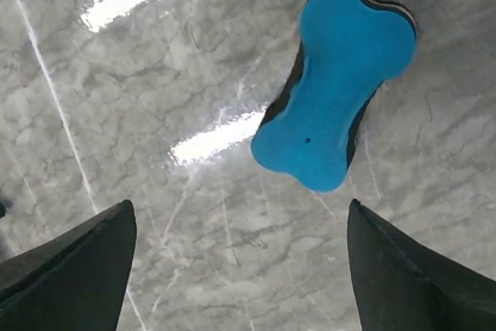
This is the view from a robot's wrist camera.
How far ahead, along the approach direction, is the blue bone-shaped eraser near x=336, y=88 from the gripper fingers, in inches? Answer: 1.4
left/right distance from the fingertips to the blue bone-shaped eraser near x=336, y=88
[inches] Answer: right 1.3
